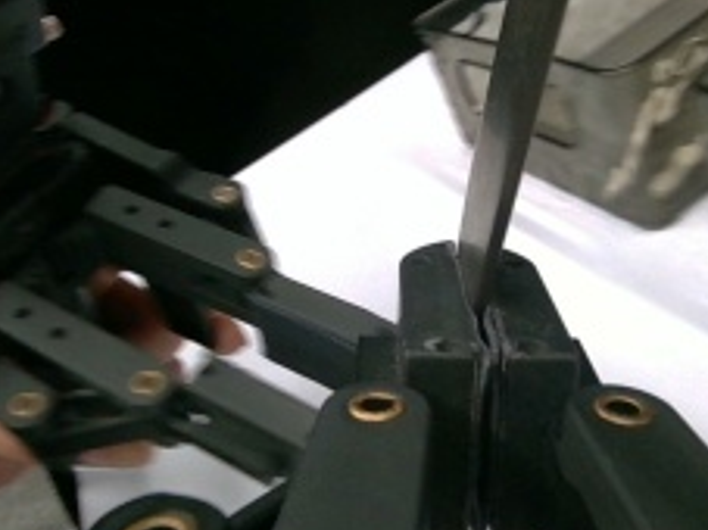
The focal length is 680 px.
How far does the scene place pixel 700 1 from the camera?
391 millimetres

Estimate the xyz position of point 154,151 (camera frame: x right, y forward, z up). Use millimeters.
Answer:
(-52, 180, 30)

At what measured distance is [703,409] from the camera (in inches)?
8.13

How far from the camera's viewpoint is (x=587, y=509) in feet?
0.223

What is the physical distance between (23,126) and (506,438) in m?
0.148

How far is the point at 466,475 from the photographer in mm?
80

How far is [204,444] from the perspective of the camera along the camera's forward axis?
0.454ft

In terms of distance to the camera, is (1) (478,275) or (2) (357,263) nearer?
(1) (478,275)

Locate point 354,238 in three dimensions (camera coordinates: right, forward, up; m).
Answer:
(0.001, 0.376, 0.015)

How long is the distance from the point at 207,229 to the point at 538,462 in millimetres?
109

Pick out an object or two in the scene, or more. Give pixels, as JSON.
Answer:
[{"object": "flat metal utensil", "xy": [522, 60]}]

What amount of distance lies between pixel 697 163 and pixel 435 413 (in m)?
0.232

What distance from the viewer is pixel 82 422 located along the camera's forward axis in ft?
0.461

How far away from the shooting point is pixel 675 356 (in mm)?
225

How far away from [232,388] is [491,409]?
0.069 m

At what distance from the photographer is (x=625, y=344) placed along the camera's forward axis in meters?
0.239

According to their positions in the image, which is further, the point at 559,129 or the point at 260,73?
the point at 260,73

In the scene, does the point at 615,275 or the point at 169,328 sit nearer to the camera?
the point at 169,328
